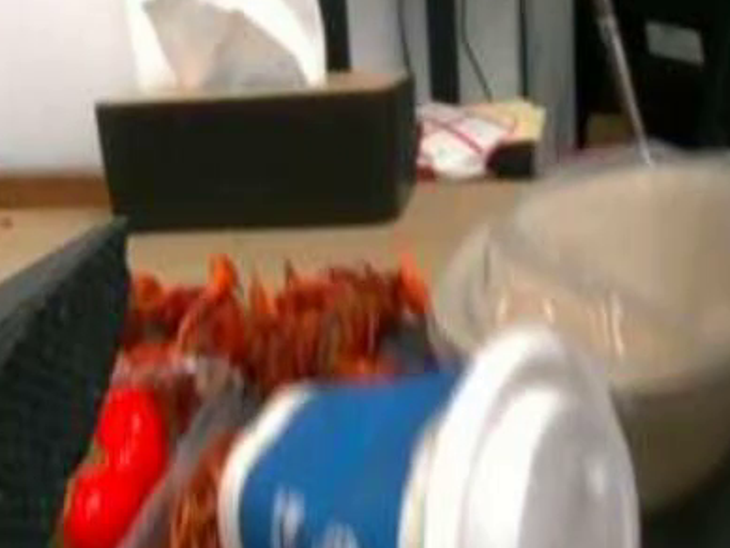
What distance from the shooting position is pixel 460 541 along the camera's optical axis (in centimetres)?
23.8

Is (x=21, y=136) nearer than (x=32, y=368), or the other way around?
(x=32, y=368)

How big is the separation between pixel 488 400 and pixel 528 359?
17mm

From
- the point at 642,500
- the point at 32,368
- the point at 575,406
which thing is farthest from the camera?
the point at 642,500

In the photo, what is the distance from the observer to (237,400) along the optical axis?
0.440m

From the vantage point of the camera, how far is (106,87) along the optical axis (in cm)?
80.0

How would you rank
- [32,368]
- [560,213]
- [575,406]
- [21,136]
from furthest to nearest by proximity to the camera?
1. [21,136]
2. [560,213]
3. [575,406]
4. [32,368]

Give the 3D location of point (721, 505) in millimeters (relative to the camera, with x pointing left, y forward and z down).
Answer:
(-144, 360, 70)

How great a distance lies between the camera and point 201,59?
70.3 cm

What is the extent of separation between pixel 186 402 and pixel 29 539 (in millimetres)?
330

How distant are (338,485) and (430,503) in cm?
4.8

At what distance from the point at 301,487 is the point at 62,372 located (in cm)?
19.1

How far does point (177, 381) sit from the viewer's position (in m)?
0.431

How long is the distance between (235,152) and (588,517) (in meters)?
0.467

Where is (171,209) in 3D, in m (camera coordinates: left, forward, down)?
(0.147, 0.710, -0.038)

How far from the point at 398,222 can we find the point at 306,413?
1.220 ft

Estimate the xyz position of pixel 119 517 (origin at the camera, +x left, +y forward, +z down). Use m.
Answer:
(0.092, 0.352, 0.068)

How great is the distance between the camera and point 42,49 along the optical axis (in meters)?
0.812

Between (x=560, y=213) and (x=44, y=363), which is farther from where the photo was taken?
(x=560, y=213)

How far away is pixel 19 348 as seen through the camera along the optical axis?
0.317 feet

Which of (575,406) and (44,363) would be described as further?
(575,406)

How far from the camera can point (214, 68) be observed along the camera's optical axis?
0.705m

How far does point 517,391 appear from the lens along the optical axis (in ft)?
0.832
